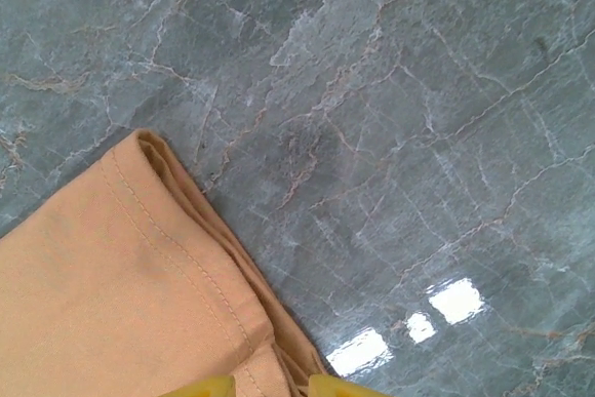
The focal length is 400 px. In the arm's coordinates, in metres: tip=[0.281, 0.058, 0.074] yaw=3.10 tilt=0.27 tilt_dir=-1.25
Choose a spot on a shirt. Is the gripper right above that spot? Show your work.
Shirt: at (71, 339)
Where the gripper would land: (287, 304)
Gap right in the image ≈ -0.083 m
Gap up in the image ≈ -0.014 m
Image right, in the arm's axes = (cos(yaw), sin(yaw)) = (cos(3.10), sin(3.10)) = (-0.999, 0.042)
Image up, in the arm's axes = (-sin(yaw), cos(yaw)) = (-0.042, -0.999)
Move = gap right × image right + gap up × image up = -0.083 × (-0.999, 0.042) + (-0.014) × (-0.042, -0.999) = (0.084, 0.010) m
Goal = tip + move = (0.281, 0.058) + (0.084, 0.010) = (0.365, 0.068) m
Length of the move = √(0.084² + 0.010²) = 0.085 m
Lined up (within 0.02 m)? 0.085 ≥ 0.02, so no
